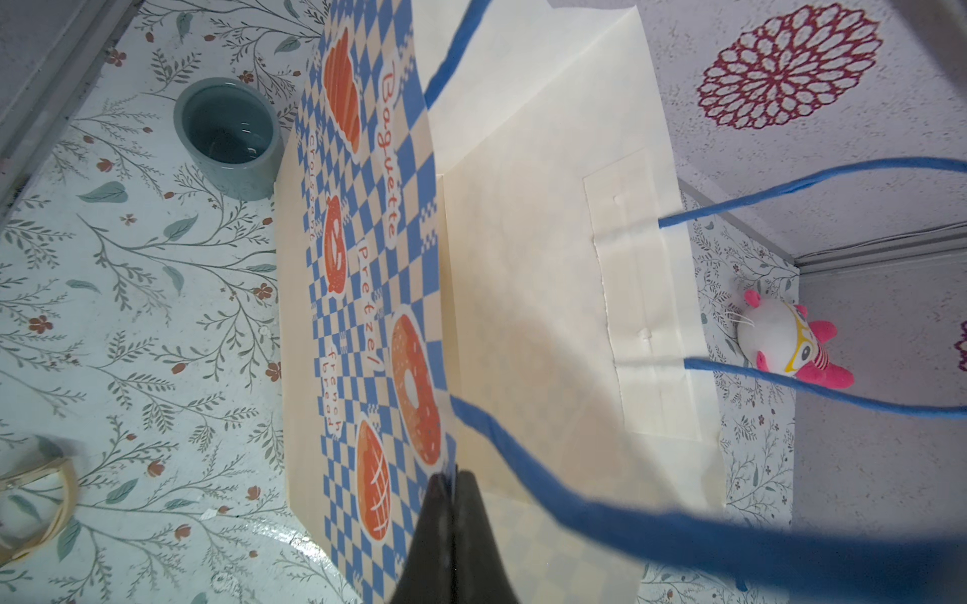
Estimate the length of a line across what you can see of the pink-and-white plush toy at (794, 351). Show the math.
Real span ≈ 10.0 cm
Endpoints: (787, 375), (806, 314)
Span in the image = √((806 − 787)² + (375 − 314)²) = 64 px
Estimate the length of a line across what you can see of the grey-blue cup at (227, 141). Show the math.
Real span ≈ 7.7 cm
Endpoints: (195, 163), (274, 111)
Span in the image = √((274 − 195)² + (163 − 111)²) = 95 px
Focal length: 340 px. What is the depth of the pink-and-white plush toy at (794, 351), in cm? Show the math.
Distance from the camera = focal length × real span / span in the image = 340 × 10.0 / 64 = 53.1 cm
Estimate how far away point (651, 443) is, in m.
0.211
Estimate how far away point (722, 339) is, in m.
0.593
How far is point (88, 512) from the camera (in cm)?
27.8
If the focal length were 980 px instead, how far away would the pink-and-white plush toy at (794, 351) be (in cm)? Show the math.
Distance from the camera = focal length × real span / span in the image = 980 × 10.0 / 64 = 153.1 cm
